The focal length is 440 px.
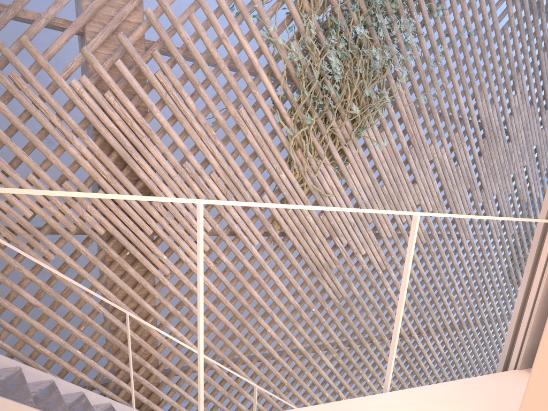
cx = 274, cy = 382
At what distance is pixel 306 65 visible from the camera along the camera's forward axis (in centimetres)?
223

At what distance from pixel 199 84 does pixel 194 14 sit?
253mm

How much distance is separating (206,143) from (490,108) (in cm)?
223

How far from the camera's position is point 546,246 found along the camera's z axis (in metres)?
1.38

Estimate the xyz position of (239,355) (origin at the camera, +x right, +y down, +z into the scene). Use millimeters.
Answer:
(-209, -166, 2665)

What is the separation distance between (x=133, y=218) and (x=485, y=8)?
8.62ft

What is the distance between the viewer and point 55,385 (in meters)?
2.03

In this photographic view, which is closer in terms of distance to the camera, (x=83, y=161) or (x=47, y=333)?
(x=83, y=161)

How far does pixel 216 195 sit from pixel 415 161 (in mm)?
1474

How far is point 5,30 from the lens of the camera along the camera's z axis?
2728mm

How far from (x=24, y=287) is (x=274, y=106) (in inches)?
60.9

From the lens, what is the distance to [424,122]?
9.52ft

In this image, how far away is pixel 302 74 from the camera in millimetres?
2222

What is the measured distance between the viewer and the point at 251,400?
2840 mm

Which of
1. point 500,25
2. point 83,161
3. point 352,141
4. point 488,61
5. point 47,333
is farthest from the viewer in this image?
point 500,25

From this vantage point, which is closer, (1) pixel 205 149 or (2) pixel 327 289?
(1) pixel 205 149

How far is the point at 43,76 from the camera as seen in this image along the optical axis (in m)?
2.89

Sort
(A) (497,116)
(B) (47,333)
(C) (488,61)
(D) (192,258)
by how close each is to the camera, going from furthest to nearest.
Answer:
(A) (497,116)
(C) (488,61)
(D) (192,258)
(B) (47,333)

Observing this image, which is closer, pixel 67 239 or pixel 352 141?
pixel 67 239

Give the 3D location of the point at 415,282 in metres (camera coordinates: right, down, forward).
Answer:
(1.07, -0.76, 3.33)

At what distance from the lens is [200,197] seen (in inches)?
86.4

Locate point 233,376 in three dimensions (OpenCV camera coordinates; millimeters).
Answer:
(-405, -61, 4415)

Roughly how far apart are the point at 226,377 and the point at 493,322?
9.26ft
